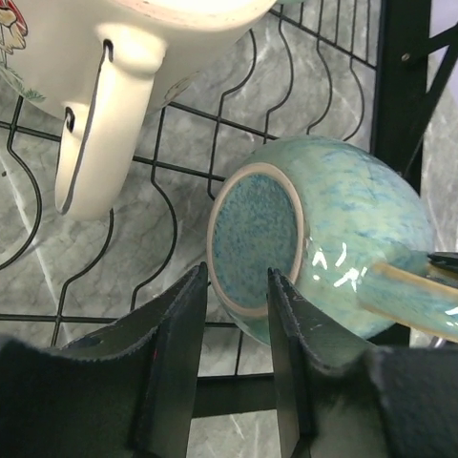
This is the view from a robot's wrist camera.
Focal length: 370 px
The left/right gap between the gripper fingers and the cream cup near (138, 29) measures 0.026 m to the left.
The axial distance from the jaws to the cream cup near (138, 29) is 0.027 m.
